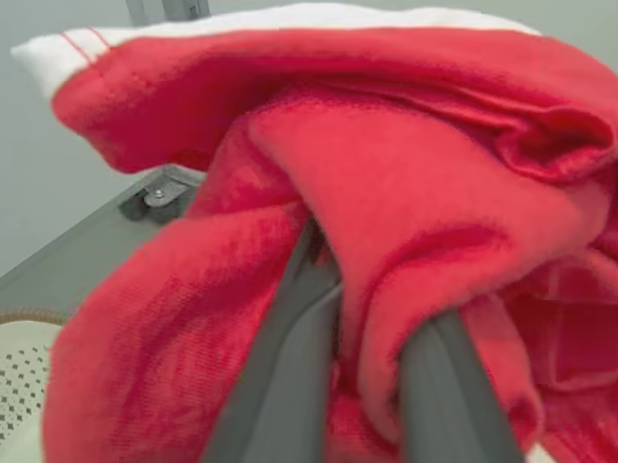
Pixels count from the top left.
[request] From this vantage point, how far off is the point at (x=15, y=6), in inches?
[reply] 23.3 in
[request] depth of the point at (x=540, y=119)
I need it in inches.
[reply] 3.7 in
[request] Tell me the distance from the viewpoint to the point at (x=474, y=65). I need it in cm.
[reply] 9.4 cm
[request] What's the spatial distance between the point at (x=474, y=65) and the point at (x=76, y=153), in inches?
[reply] 29.4 in
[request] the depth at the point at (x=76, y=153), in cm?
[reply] 74.2 cm
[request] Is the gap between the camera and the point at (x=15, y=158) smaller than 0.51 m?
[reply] no
